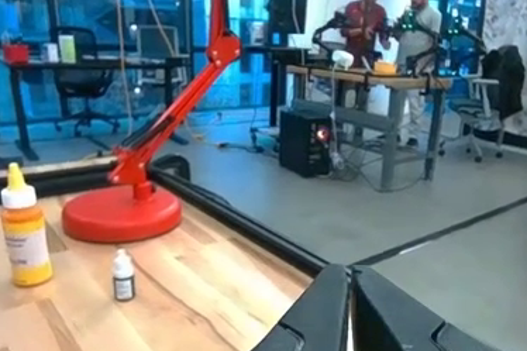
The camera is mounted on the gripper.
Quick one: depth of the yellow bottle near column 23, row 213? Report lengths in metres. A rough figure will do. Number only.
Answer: 0.43
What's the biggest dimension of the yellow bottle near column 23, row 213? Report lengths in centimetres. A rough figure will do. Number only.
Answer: 12
